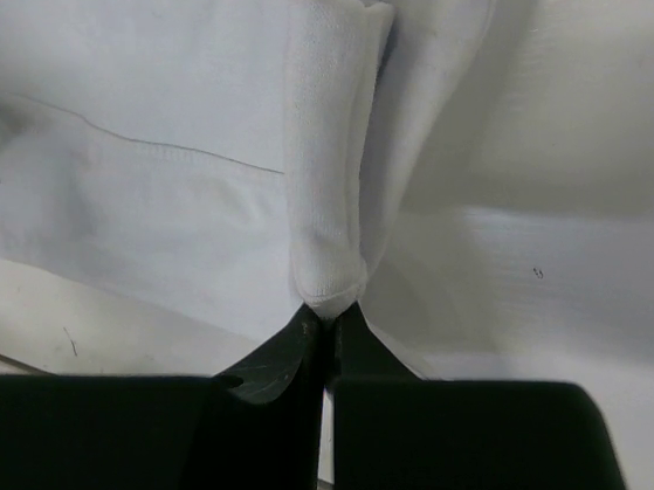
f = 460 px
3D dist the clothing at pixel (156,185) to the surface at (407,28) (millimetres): 147
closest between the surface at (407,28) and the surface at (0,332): surface at (407,28)
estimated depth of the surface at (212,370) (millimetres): 312
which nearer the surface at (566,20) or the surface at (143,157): surface at (566,20)
